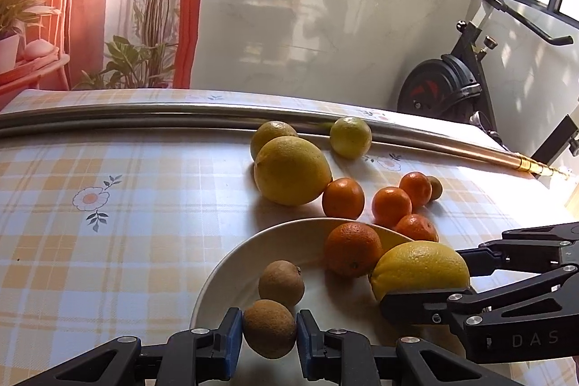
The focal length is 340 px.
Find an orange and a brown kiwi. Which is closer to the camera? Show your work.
Orange: pixel (354, 249), depth ≈ 20.4 cm
Brown kiwi: pixel (281, 282), depth ≈ 17.7 cm
Comparison: 17.7 < 20.4
Answer: brown kiwi
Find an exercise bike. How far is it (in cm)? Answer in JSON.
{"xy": [453, 82], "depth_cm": 107.7}
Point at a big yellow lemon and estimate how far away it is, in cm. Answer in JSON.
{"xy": [420, 268], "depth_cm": 17.9}
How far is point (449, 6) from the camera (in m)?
1.166
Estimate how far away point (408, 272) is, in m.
0.181
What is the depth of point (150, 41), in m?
0.864
